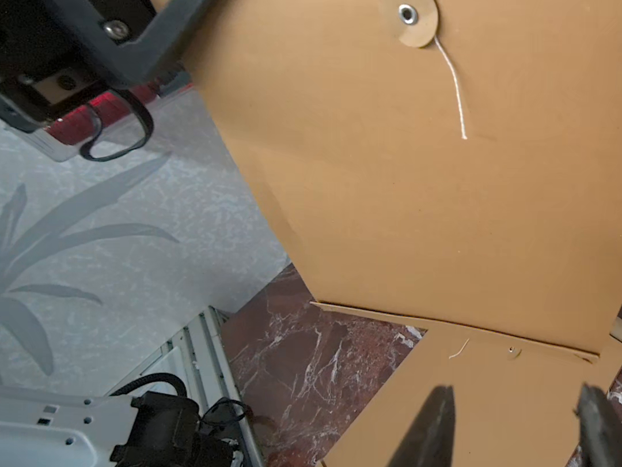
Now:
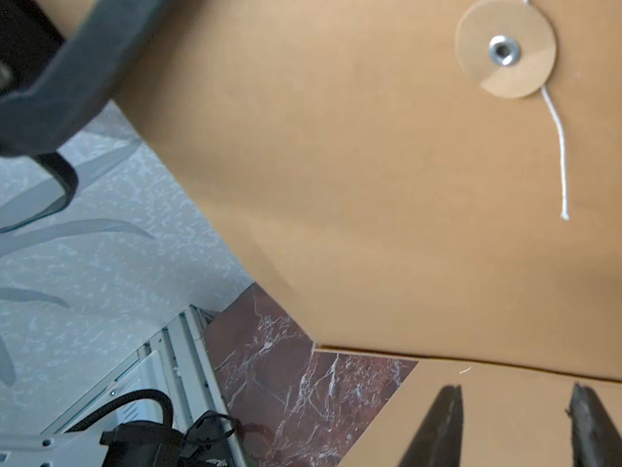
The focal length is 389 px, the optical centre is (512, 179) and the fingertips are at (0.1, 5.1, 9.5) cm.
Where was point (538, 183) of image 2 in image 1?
[450, 119]
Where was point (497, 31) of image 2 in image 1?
[401, 1]
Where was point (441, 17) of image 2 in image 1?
out of view
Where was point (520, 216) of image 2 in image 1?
[446, 151]
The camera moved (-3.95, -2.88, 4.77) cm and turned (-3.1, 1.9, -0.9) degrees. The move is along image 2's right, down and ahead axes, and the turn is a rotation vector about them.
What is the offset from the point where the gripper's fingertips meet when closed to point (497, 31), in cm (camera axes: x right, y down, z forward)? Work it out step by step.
In image 1: (401, 1)
Lens distortion: small
Without the rotation = (401, 1) rotated by (3.1, -1.9, 0.9) degrees = (387, -29)
Disparity in x = 387 − 497 = -110 px
Pixels from centre = 387 − 512 = -125 px
Depth = (focal length × move right − pixels from centre × move ahead) ÷ disparity = (389 × (-3.95) − (-125) × 4.77) ÷ (-110) = (-1536.55 − (-596.25)) ÷ (-110) = -940.3 ÷ (-110) = 8.5 cm
Right of the camera ≈ -0.3 cm
Down from the camera ≈ -3.0 cm
From the fingertips = (right, down, depth) − fingertips = (-0.3, -3.0, 8.5) − (0.1, 5.1, 9.5) = (-0.4, -8.1, -1.0) cm
Between the fingers? no
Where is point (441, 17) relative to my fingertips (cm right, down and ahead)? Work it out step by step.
In image 1: out of view, so can't triangulate
Depth by eye ≈ 9.1 cm
Right of the camera ≈ -1.7 cm
Down from the camera ≈ -3.5 cm
From the fingertips = (right, down, depth) − fingertips = (-1.7, -3.5, 9.1) − (0.1, 5.1, 9.5) = (-1.8, -8.6, -0.4) cm
Between the fingers? no
